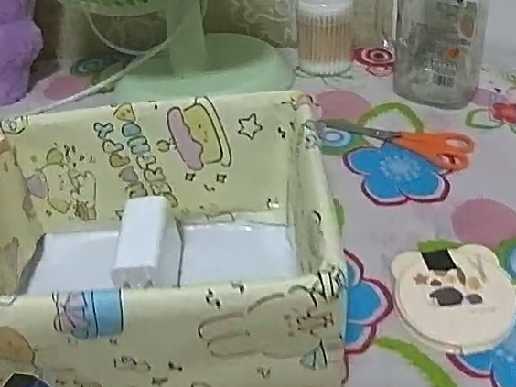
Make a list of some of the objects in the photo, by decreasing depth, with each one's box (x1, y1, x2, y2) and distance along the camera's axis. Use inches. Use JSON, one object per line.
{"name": "orange scissors", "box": [320, 120, 475, 172], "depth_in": 17.2}
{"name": "white rectangular box", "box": [112, 196, 182, 289], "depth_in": 11.5}

